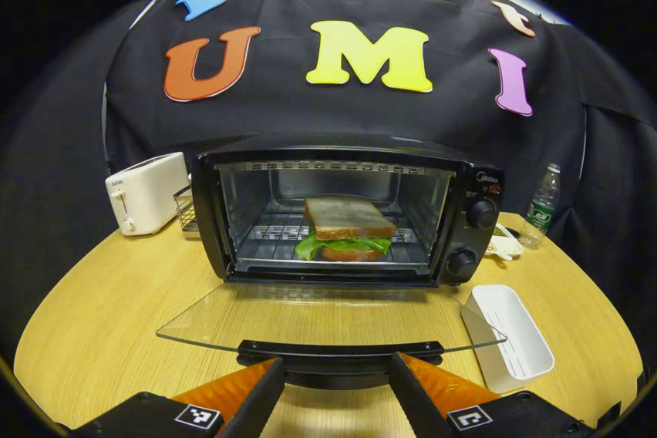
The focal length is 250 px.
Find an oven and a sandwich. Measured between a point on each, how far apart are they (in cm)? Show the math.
Oven: pixel (432, 189), depth ≈ 28.0 cm
Sandwich: pixel (353, 231), depth ≈ 27.8 cm
Offset across the image ≈ 11.6 cm
Depth offset = 28.0 − 27.8 = 0.2 cm
Total distance = √(offset across the image² + depth offset²) = √(11.6² + 0.2²) = 11.6 cm
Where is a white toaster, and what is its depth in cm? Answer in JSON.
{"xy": [144, 185], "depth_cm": 35.5}
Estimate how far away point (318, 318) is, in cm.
27.1
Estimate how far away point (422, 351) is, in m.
0.144
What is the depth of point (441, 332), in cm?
25.4
